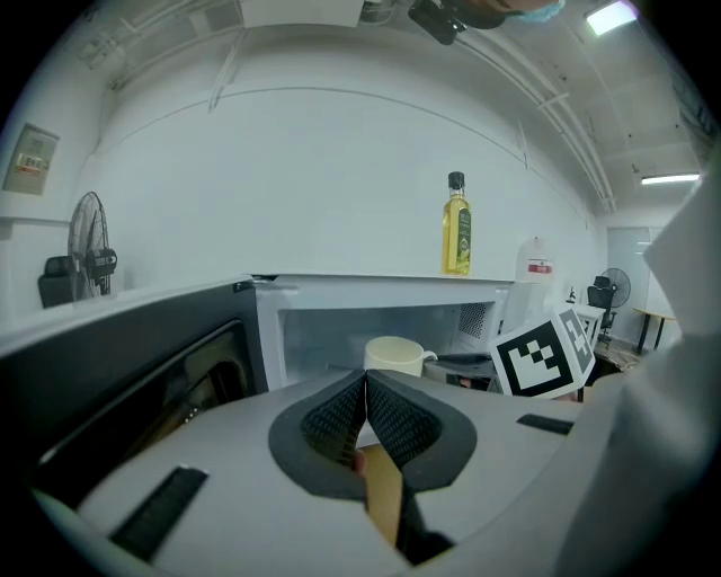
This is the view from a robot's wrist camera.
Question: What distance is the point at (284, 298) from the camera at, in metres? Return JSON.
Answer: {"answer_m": 0.133}

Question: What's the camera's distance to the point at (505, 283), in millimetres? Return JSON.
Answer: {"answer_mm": 208}

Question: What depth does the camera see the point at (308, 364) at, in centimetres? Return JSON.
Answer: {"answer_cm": 35.3}

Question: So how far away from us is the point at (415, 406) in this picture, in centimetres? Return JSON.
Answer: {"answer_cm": 6.4}

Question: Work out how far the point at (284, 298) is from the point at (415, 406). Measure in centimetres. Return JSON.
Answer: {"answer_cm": 12.0}

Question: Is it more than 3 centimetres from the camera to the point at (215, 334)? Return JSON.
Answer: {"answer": true}

